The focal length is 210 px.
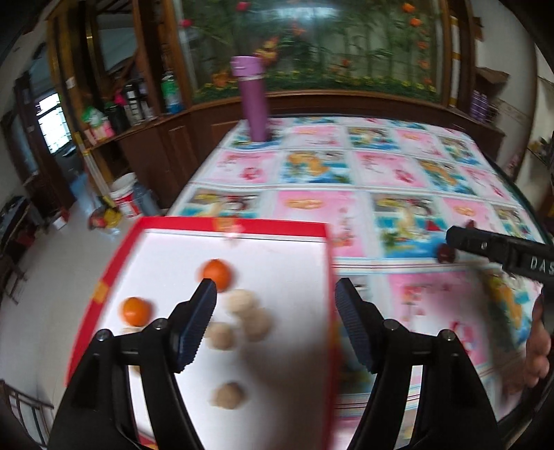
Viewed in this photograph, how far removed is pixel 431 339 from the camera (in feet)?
0.206

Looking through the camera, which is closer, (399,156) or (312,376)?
(312,376)

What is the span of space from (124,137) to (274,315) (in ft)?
5.195

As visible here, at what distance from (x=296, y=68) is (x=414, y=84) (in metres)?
0.780

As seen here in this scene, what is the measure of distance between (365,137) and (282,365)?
49.8 centimetres

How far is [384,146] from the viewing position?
0.412 metres

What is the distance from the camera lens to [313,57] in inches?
37.04

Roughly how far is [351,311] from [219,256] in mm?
177

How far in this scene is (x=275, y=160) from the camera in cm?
40.1

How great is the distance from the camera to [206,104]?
111.2cm

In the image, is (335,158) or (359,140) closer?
(335,158)

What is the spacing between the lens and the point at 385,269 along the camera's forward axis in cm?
20.7

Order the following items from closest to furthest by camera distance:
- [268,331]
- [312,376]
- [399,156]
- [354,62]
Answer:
[312,376], [268,331], [399,156], [354,62]

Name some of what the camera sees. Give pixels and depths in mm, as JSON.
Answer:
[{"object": "purple flask", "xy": [253, 100], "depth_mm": 412}]

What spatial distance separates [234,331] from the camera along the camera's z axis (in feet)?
0.563

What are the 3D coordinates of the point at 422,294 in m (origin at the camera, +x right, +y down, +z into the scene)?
(0.155, 0.070, 0.177)

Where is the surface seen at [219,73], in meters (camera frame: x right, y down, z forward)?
(-0.345, -0.961, 1.033)

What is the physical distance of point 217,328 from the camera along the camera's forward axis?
0.161 meters
